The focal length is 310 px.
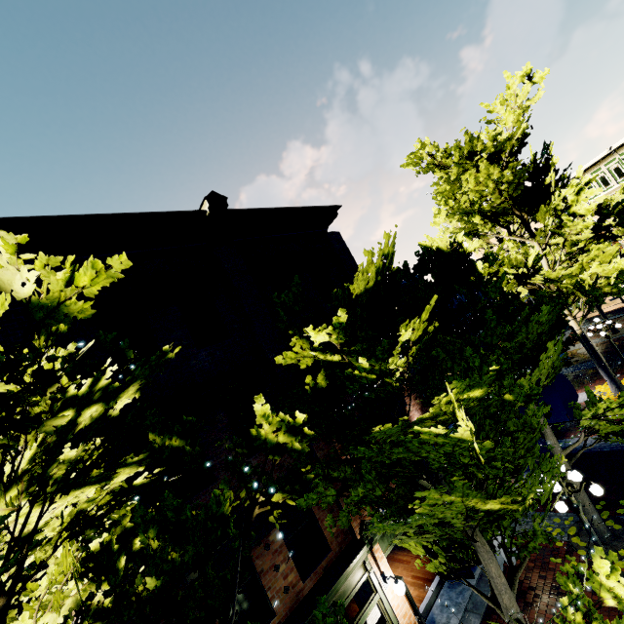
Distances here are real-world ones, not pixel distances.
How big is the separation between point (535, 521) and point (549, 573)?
456 cm

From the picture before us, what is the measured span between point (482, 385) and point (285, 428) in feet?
10.6

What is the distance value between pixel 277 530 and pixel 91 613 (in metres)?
4.40

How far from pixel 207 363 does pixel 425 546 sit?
9.79m

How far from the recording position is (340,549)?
7996mm

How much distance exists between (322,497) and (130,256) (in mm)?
7125

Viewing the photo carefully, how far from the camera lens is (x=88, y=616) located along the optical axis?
363 centimetres

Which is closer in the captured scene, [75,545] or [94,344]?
[75,545]

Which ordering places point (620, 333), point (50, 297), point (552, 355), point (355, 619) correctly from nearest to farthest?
point (50, 297)
point (355, 619)
point (552, 355)
point (620, 333)

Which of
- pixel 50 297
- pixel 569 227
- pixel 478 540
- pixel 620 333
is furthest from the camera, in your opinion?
pixel 620 333

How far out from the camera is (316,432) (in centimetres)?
647

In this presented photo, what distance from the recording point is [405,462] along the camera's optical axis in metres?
5.64

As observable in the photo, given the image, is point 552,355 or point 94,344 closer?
point 94,344

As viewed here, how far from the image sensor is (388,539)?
8.98 metres

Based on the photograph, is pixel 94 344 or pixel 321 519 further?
pixel 321 519

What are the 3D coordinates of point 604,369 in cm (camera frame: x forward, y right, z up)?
(1625, 1521, -297)

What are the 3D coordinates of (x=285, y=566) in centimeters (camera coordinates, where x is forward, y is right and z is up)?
(712, -61, -582)

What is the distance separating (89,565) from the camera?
4.28 m

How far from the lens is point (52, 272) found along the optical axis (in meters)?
2.28

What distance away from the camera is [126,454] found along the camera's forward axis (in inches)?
250

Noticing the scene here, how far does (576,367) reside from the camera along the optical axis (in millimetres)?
21453

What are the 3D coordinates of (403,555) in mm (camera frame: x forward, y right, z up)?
(12664, 3700, -9874)

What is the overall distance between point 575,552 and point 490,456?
8.26 m
